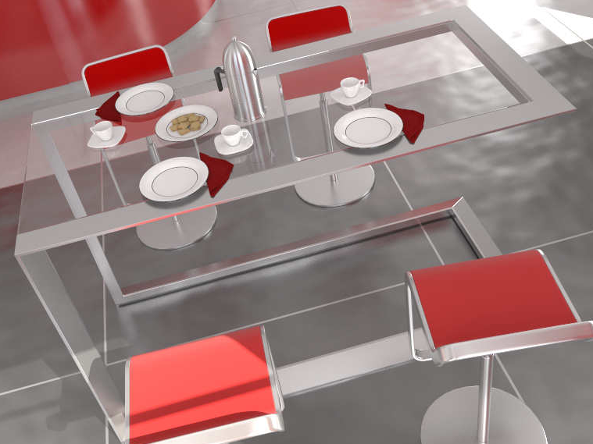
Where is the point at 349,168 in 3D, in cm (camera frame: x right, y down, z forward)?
(16, -16, 203)

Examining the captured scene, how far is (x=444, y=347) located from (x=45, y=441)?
67.5 inches

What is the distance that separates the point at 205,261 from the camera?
129 inches

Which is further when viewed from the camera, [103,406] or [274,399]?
[103,406]

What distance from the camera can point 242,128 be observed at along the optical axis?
2259 millimetres

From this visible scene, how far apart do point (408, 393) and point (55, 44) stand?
320 centimetres

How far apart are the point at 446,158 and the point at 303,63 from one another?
132cm

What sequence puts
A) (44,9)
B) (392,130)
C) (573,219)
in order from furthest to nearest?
(44,9)
(573,219)
(392,130)

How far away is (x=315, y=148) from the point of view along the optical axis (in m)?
2.12

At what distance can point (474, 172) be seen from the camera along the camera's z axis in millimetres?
3466

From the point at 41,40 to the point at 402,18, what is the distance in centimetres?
242

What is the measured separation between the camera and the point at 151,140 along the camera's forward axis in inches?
90.0

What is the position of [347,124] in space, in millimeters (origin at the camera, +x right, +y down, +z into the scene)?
(160, -309, 2181)

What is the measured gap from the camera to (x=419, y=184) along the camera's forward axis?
136 inches

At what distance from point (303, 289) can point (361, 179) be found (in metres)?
0.76

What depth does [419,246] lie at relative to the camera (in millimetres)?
3147

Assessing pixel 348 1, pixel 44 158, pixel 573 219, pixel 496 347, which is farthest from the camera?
pixel 348 1

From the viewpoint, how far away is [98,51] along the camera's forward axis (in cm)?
452

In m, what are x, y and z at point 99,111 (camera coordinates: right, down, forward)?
(-0.71, -0.40, 2.46)

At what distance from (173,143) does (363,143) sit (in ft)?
2.05

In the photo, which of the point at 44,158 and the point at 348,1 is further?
the point at 348,1

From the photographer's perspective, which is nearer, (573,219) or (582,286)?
(582,286)

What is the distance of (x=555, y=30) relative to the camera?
172 inches
